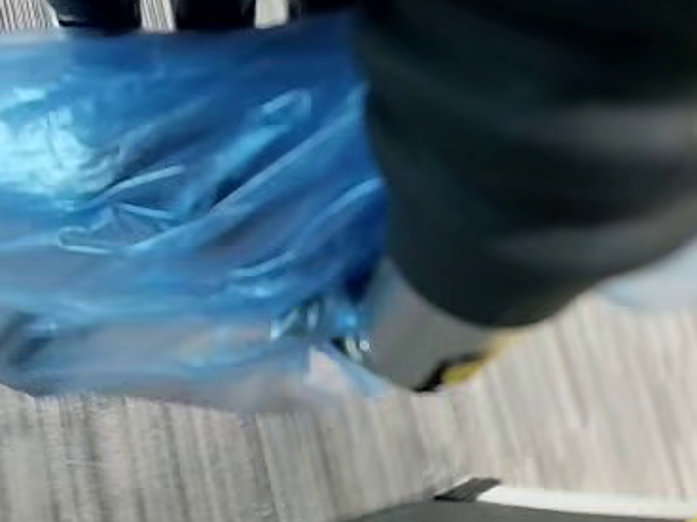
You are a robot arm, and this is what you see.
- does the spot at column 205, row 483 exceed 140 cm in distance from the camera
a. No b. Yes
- a. No
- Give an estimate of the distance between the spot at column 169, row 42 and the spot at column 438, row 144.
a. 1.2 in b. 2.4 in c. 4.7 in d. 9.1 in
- b. 2.4 in
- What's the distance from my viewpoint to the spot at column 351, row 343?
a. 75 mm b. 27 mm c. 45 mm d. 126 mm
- d. 126 mm
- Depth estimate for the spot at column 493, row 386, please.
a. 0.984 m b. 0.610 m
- a. 0.984 m
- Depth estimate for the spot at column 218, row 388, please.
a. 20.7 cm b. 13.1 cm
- b. 13.1 cm
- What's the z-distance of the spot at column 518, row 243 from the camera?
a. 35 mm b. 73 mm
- b. 73 mm
